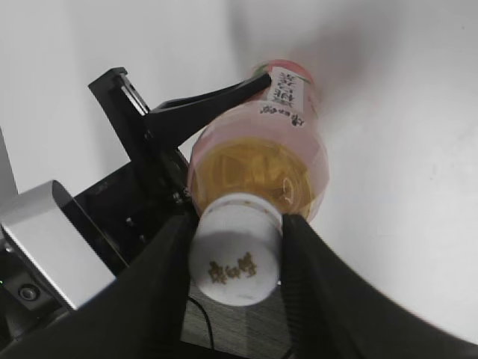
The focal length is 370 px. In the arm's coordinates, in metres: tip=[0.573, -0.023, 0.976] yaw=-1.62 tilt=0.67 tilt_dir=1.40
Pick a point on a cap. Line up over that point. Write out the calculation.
Cap: pixel (235, 255)
Spot straight below the gripper: (237, 242)
Error right in the image ~ 0.007 m
Error up in the image ~ 0.003 m
Image right, in the arm's axes = (cos(yaw), sin(yaw)) = (cos(-1.62), sin(-1.62)) = (-0.049, -0.999)
Image up, in the arm's axes = (-sin(yaw), cos(yaw)) = (0.999, -0.049)
Move = error right * image right + error up * image up = 0.007 * (-0.049, -0.999) + 0.003 * (0.999, -0.049) = (0.003, -0.007) m
Goal = tip + move = (0.573, -0.023) + (0.003, -0.007) = (0.576, -0.030) m
Length of the move = sqrt(0.003**2 + (-0.007)**2) = 0.008 m
Lined up already (within 0.02 m)? 0.008 < 0.02, so yes
